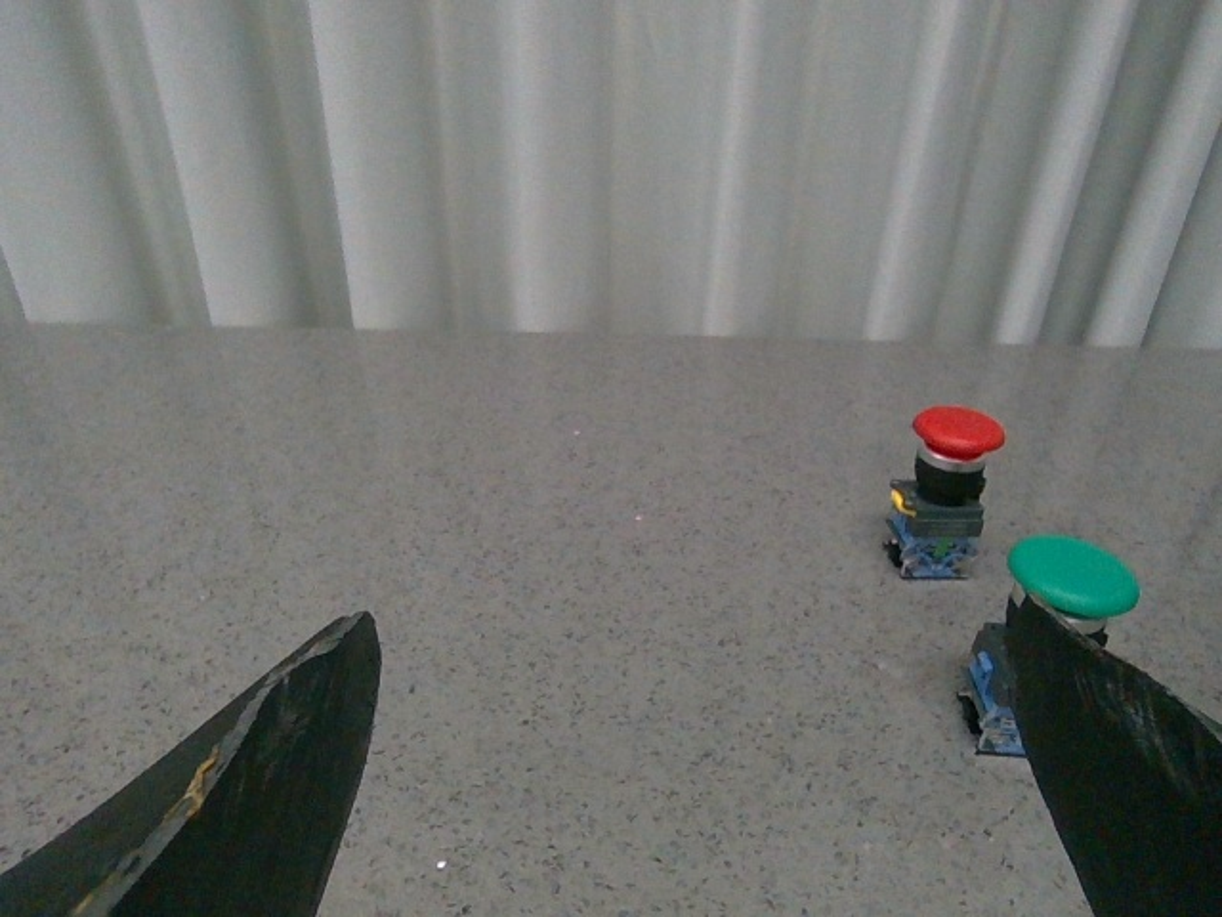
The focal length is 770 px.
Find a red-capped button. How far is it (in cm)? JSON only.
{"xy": [955, 432], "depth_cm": 33.0}
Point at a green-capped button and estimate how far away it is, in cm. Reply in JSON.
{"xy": [1070, 575], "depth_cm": 24.3}
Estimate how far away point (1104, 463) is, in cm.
46.7
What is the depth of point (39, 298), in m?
0.668
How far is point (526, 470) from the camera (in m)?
0.451
